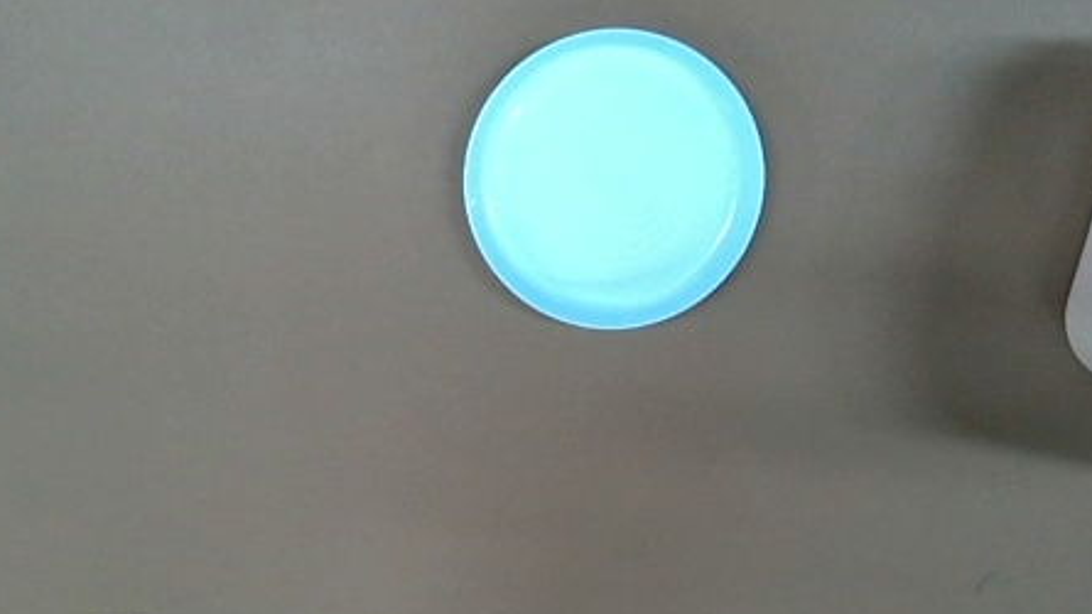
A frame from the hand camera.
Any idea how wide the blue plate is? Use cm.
18.6

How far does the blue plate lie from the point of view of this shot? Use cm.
59.8

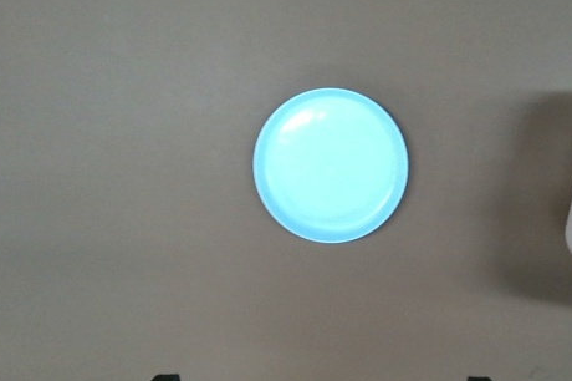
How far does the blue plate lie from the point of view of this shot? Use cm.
58.6

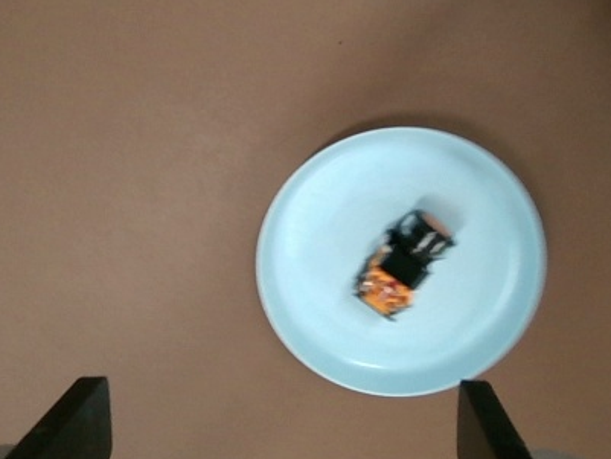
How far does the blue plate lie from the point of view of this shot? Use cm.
40.0

